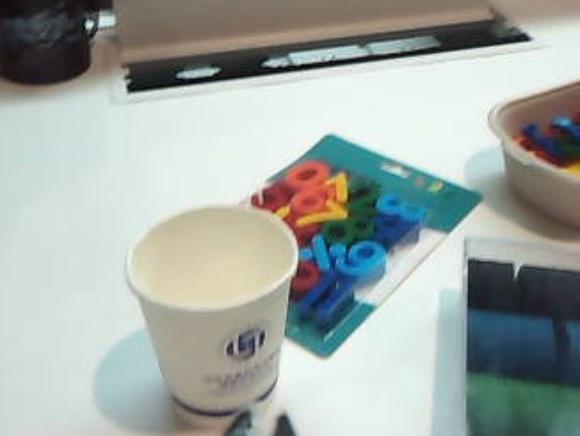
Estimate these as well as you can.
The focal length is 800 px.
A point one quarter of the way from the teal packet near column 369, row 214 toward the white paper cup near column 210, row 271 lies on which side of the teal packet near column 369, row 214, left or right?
Left
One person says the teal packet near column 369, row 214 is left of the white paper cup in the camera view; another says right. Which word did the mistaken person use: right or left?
Left
